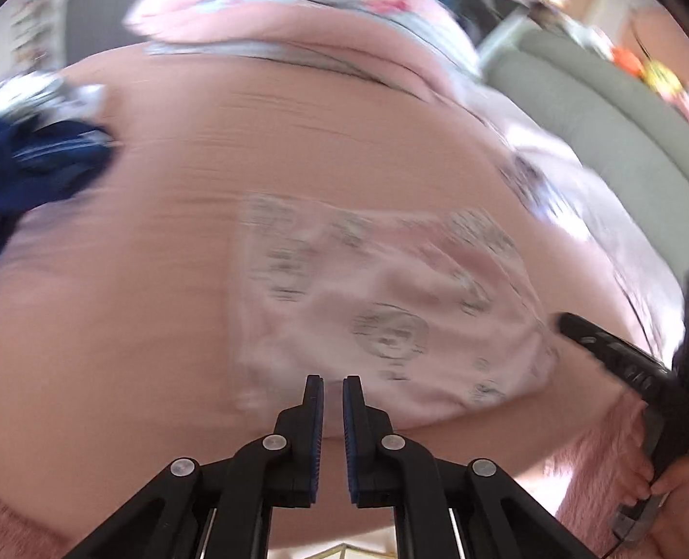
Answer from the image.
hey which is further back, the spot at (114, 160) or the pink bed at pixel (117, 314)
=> The spot at (114, 160) is more distant.
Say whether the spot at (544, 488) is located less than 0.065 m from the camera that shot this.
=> no
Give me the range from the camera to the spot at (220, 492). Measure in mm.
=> Close to 58 mm.
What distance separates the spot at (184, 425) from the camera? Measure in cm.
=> Close to 12.7 cm.
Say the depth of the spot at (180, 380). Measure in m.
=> The depth is 0.141 m.
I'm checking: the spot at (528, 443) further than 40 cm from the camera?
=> no
